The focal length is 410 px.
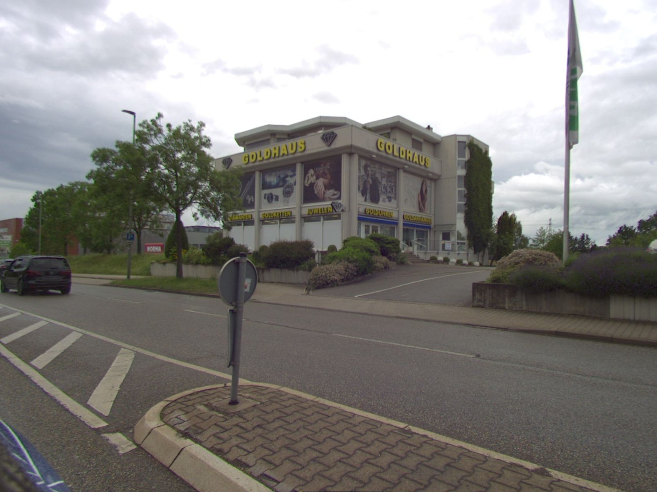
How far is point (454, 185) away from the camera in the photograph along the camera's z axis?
37529mm

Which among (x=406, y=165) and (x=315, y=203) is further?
(x=406, y=165)

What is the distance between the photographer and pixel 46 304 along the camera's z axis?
1394 centimetres

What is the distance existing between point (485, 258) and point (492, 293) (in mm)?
30926

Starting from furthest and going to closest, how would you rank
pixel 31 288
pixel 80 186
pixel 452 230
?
pixel 80 186 > pixel 452 230 > pixel 31 288

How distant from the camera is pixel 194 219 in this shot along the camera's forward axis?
25.8m

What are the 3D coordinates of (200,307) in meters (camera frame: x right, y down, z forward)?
(-4.12, 1.93, 13.45)

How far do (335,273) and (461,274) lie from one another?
649cm

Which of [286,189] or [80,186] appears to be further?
[80,186]

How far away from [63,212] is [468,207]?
5581 cm

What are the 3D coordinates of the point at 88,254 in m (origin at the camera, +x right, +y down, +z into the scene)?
(-34.31, 1.22, 60.45)

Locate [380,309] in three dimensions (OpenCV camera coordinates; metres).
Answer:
(1.59, 1.87, 12.28)

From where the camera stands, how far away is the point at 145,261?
41926mm

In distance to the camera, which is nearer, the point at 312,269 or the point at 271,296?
the point at 271,296

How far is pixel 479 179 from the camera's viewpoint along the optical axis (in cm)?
3842

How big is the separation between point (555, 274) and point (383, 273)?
41.1 feet

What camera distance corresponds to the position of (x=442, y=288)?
15742 mm

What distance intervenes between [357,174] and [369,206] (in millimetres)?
2844

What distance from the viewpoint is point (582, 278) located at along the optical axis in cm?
984

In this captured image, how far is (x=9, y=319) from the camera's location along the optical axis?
10385 millimetres

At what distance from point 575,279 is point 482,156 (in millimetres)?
32096

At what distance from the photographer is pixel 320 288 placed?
19.0 m

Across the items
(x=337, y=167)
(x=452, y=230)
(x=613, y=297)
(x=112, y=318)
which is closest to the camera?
(x=613, y=297)
